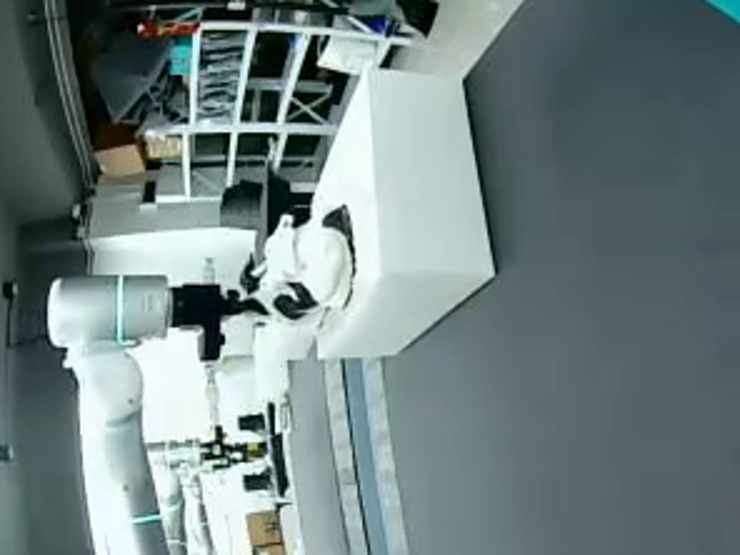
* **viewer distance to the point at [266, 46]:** 386.2 cm
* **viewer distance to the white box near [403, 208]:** 59.4 cm
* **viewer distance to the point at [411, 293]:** 63.4 cm
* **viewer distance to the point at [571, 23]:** 48.2 cm
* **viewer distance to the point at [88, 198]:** 487.4 cm
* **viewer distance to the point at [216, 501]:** 406.7 cm
